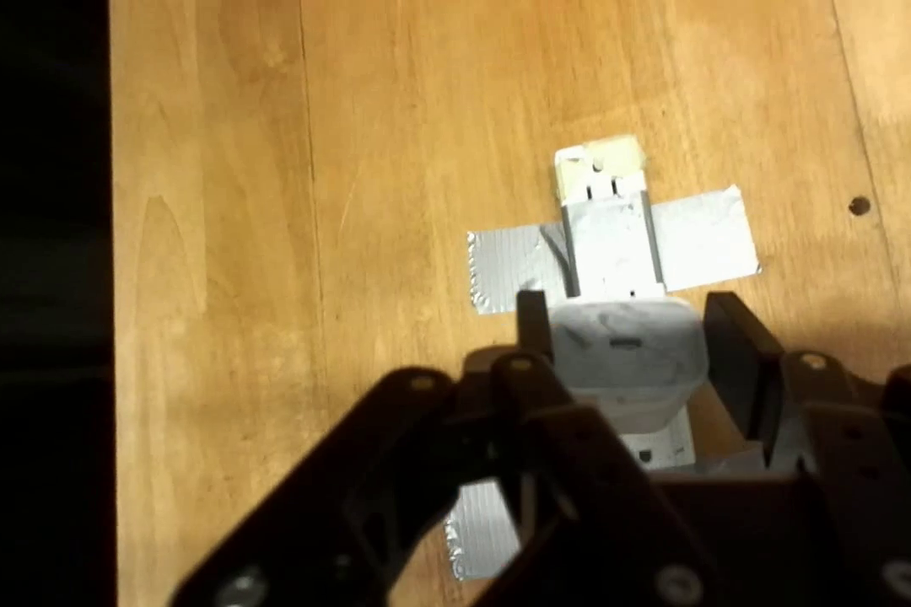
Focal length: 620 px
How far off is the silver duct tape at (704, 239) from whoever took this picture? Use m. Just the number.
0.324
